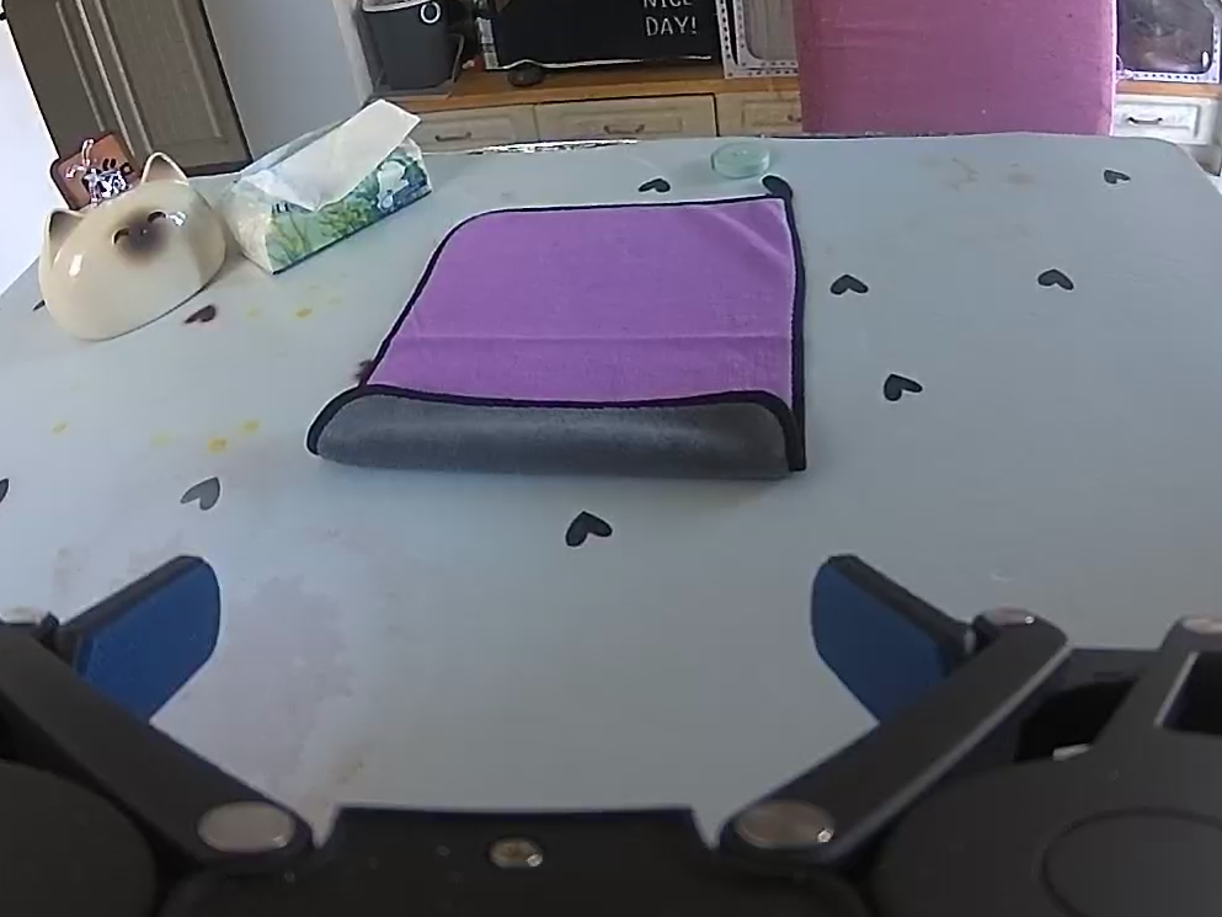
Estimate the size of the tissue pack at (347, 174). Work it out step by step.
Physical size ~ 18.2 cm
Opposite edges: (233, 234), (412, 141)
Size in pixels = sqrt((412 - 233)**2 + (234 - 141)**2) = 202 px
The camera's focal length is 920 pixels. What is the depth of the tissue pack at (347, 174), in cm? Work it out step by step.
Distance = focal length * physical size / size in pixels = 920 * 18.2 / 202 = 82.9 cm
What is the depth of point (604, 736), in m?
0.386
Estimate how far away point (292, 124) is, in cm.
264.1
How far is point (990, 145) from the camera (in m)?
0.763
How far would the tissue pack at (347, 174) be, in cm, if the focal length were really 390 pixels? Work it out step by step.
Distance = focal length * physical size / size in pixels = 390 * 18.2 / 202 = 35.1 cm
